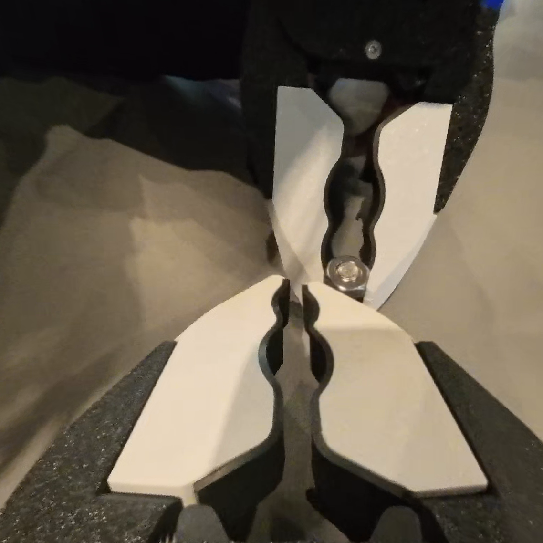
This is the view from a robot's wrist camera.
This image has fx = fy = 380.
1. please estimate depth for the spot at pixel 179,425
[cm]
Depth: 7.1 cm.
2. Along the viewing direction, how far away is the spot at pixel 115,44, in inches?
It's 10.1 in away.
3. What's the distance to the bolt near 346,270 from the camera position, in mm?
That's 151 mm.
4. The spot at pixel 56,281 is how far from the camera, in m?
The depth is 0.191 m.
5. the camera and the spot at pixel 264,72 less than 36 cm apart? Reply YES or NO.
YES
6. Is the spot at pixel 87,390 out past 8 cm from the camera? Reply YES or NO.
YES
